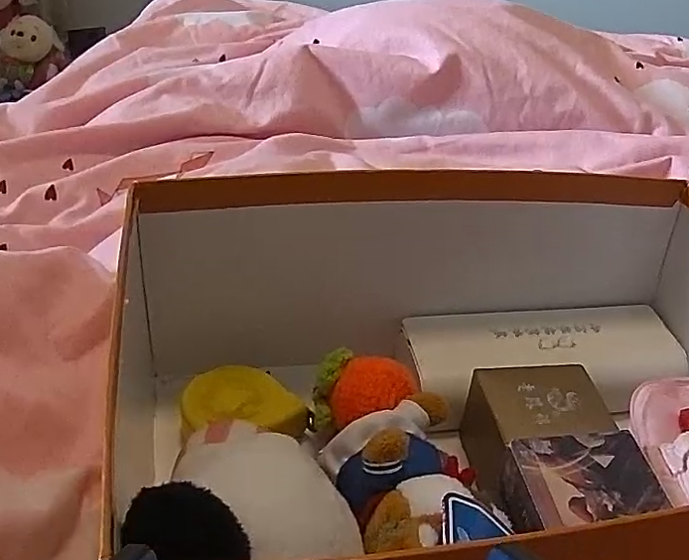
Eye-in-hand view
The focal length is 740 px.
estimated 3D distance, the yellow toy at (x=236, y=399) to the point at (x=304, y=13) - 1014 millimeters
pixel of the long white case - (x=539, y=350)
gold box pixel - (x=539, y=404)
